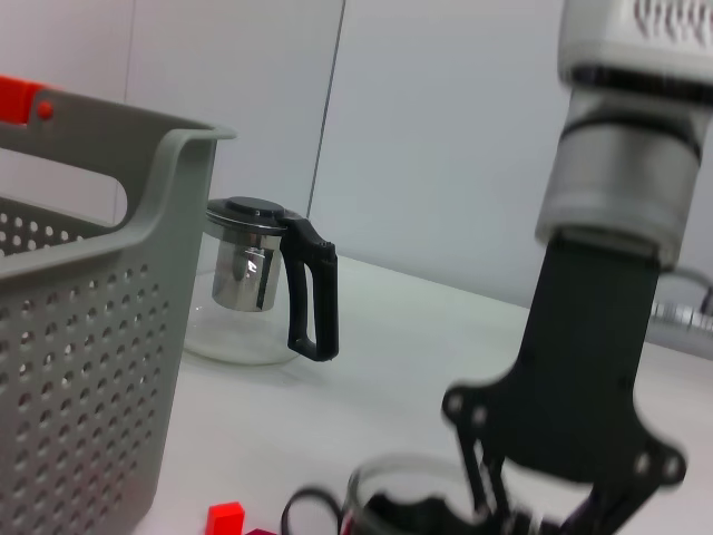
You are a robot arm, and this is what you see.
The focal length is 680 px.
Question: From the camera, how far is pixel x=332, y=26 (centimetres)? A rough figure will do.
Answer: 89 centimetres

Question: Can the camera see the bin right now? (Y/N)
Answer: Y

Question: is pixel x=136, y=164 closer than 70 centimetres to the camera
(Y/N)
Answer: Y

